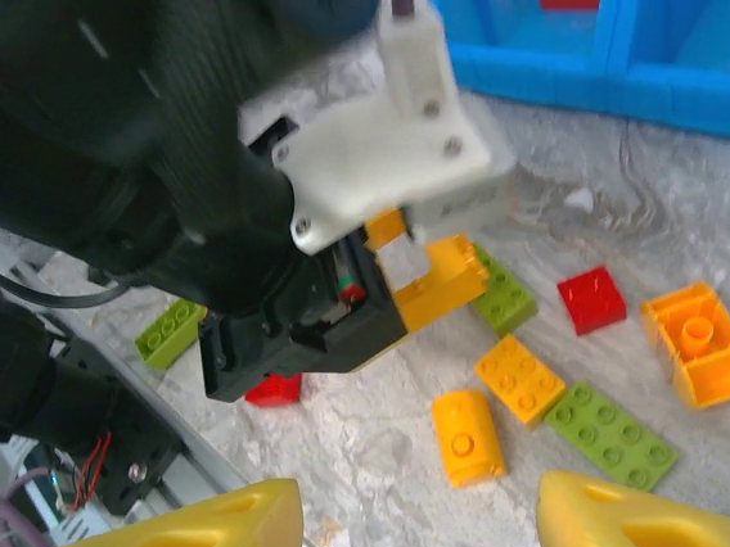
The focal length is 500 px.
From the camera's view, is it false that the red square is to the right of the gripper?
no
If a visual-servo error is the flat yellow lego seen at [521, 378]'s pixel position minus the orange brick seen at [701, 342]'s, does the x part of that error point right or left?
left
Using the usual image convention with the origin at the top-left corner, which has a smaller row index: the rounded yellow lego seen at [465, 438] or the red square?
the red square
If the photo were rotated 90 degrees clockwise, would the orange brick seen at [701, 342] appear above or below the flat yellow lego seen at [521, 378]?
below
If the robot exchanged the positions of the rounded yellow lego seen at [465, 438] and the red square, would the rounded yellow lego seen at [465, 438] appear on the right or left of the red square?
right
